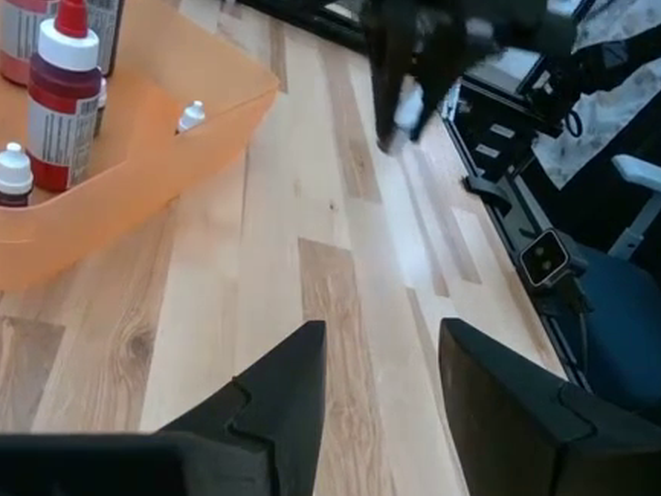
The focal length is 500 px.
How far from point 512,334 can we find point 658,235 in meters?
1.388

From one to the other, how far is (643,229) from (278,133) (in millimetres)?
1300

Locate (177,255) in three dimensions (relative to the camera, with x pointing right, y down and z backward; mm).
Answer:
(-98, 5, -319)

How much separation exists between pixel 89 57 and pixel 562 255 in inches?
15.65

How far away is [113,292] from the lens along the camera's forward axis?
0.918 feet

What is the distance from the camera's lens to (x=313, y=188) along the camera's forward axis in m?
0.440

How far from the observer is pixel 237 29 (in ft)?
2.023

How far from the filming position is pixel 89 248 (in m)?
0.286

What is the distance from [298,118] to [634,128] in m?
2.233

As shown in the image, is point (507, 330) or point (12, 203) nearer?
point (12, 203)

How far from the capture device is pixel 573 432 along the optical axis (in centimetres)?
5.8

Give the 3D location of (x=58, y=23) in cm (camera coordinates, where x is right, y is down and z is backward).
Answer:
(-13.7, -11.3, -25.2)

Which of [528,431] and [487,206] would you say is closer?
[528,431]

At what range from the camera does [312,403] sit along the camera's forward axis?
3.30 inches

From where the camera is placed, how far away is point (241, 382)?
7.5 cm

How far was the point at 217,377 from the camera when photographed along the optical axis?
270 millimetres

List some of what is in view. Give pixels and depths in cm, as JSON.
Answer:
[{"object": "tiny white-capped bottle", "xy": [11, 176], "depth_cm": 25.9}]
